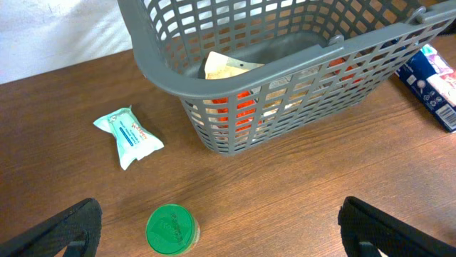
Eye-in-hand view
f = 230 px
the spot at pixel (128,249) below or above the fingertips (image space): Below
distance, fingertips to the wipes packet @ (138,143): 38.5 centimeters
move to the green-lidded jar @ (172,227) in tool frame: Left 7.7 centimeters / down 18.9 centimeters / forward 15.4 centimeters
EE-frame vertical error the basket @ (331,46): Up 4.8 centimeters
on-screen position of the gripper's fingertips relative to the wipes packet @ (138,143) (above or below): Below
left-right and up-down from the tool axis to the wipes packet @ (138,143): Left 17.2 centimeters / down 14.6 centimeters
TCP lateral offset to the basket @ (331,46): Right 9.2 centimeters
